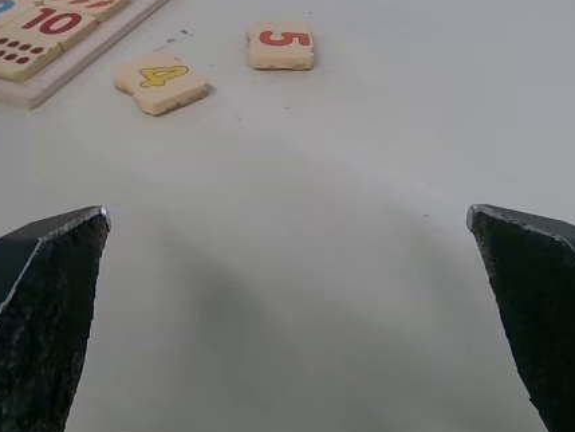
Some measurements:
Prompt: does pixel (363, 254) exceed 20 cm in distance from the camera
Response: nope

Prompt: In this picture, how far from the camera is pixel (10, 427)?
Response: 6.0 cm

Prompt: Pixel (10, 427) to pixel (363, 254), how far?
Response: 10.2 cm

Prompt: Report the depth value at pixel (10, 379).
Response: 6.0 cm

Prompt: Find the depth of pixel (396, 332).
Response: 12.8 cm

